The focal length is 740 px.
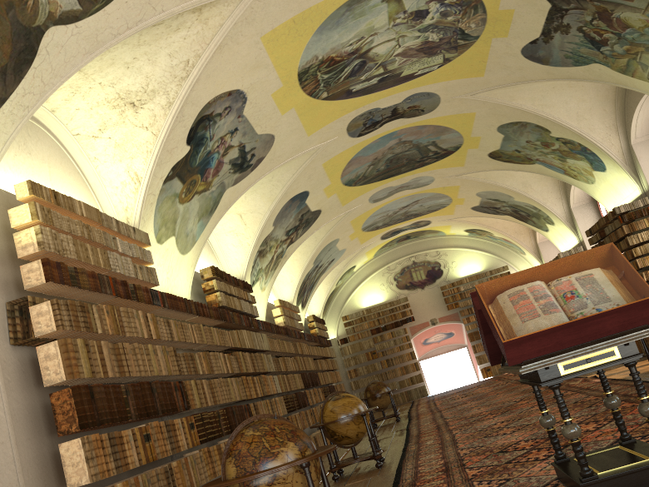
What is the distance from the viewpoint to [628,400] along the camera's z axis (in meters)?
11.6

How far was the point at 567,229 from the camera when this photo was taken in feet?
90.4

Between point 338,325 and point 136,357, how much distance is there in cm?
2749

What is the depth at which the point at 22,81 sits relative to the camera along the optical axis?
8.26 m

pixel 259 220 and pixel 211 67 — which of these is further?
pixel 259 220

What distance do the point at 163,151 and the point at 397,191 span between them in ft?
49.1

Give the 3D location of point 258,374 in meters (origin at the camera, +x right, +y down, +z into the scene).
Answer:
(-1.66, 3.26, 18.44)

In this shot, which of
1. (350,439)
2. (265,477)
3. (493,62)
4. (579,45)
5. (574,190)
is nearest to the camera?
(265,477)

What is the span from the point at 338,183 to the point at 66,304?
14.3 m

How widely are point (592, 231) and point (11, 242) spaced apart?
17.3 metres

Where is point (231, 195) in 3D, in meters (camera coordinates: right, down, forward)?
(-2.07, -1.08, 16.37)

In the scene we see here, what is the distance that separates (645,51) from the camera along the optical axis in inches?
556

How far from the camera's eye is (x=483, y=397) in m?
22.1

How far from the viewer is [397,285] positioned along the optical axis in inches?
1468

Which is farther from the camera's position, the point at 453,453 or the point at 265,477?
the point at 453,453

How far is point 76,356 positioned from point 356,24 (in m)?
7.91

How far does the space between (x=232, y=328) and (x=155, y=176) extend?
5818 millimetres

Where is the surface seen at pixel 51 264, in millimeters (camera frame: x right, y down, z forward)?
(-3169, 241, 8445)

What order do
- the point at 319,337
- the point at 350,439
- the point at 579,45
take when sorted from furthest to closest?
the point at 319,337 > the point at 579,45 > the point at 350,439

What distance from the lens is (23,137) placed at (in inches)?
405

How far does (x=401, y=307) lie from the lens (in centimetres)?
3630

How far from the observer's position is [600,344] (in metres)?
6.01

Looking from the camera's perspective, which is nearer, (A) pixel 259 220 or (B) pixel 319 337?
(A) pixel 259 220
